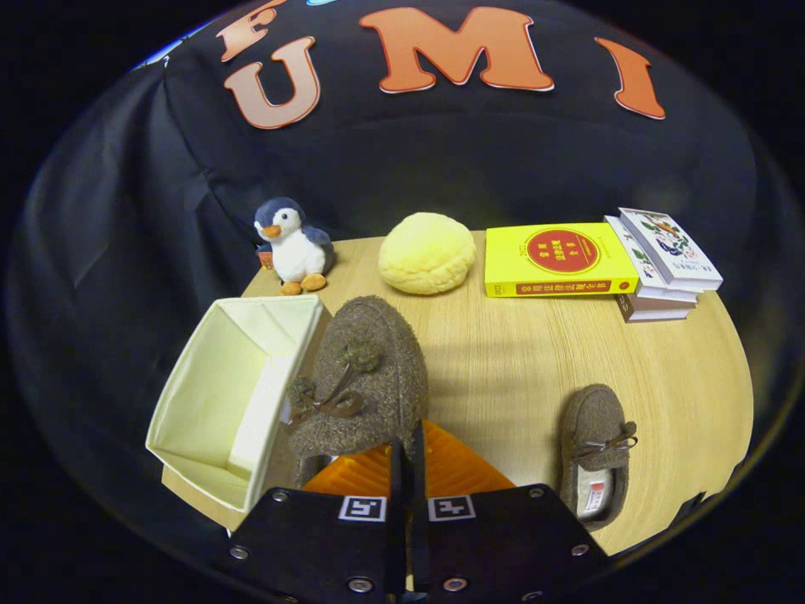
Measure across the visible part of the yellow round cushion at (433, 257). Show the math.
True span ≈ 15.7 cm
Endpoints: (384, 237), (468, 272)
Span in pixels = √((468 - 384)² + (272 - 237)²) = 91 px
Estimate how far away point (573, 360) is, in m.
0.352
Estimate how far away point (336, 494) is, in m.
0.066
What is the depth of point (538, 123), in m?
0.405
